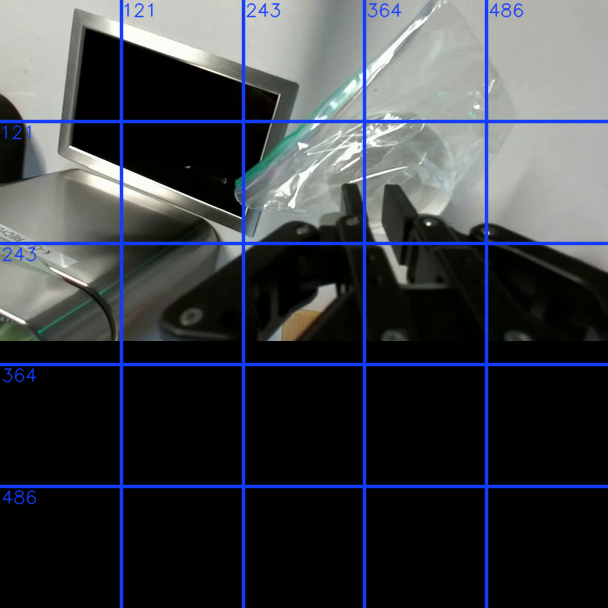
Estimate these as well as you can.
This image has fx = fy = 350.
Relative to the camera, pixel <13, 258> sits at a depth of 10.8 in.
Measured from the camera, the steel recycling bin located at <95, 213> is 14.6 in away.
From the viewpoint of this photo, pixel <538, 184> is 13.0 in away.
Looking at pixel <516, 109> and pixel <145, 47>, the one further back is pixel <145, 47>.
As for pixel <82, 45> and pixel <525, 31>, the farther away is pixel <82, 45>.
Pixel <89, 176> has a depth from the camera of 17.5 in.
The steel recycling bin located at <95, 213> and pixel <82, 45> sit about 8.1 in from each other.
